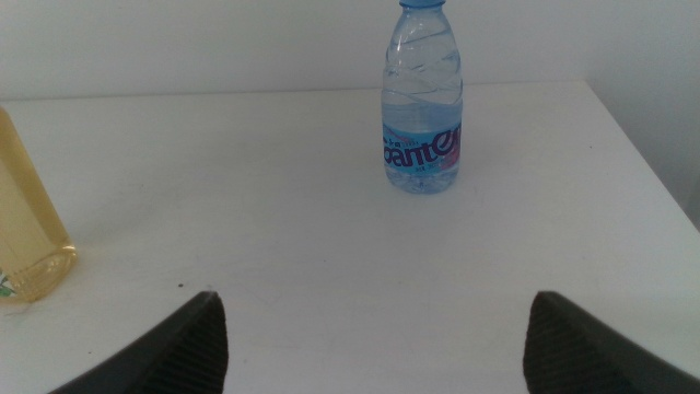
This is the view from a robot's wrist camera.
Query: Does the end effector need a leftward or rightward shift to align with the tea bottle at pixel (x=26, y=219)? Answer in JSON.
Result: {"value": "left"}
Query: remaining TCP advance to the tea bottle at pixel (x=26, y=219)? Use inches. Answer in JSON.
Result: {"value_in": 8.1}
